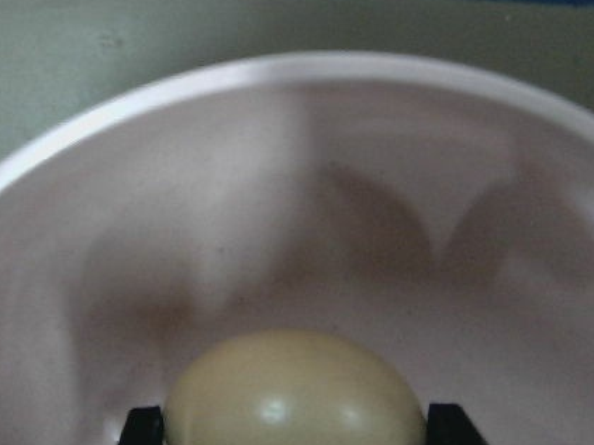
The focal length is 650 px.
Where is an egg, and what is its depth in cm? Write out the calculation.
Location: (293, 425)
Edge pixels: (166, 430), (424, 430)
Size in pixels = 424 - 166 = 258 px
Physical size: about 5.4 cm
Depth = focal length * physical size / size in pixels = 650 * 5.4 / 258 = 13.6 cm
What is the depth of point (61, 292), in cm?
14.2
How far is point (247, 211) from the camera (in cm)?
15.2
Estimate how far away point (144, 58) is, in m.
0.15
